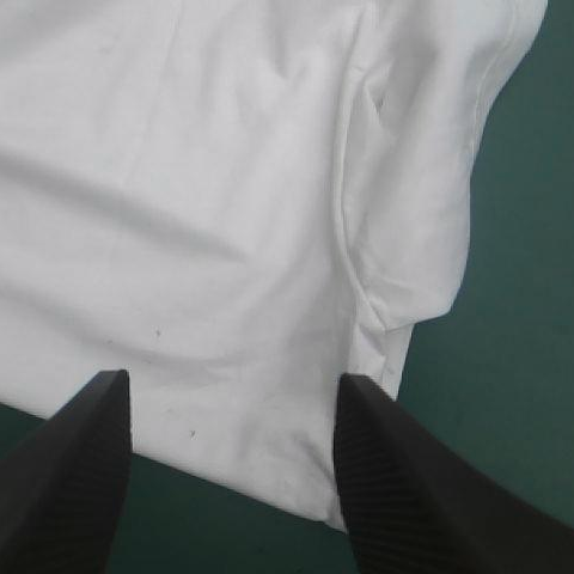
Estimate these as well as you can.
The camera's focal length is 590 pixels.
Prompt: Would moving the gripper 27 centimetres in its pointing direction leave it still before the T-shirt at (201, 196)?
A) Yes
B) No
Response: B

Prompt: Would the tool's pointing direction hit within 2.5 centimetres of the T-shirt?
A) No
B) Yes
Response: B

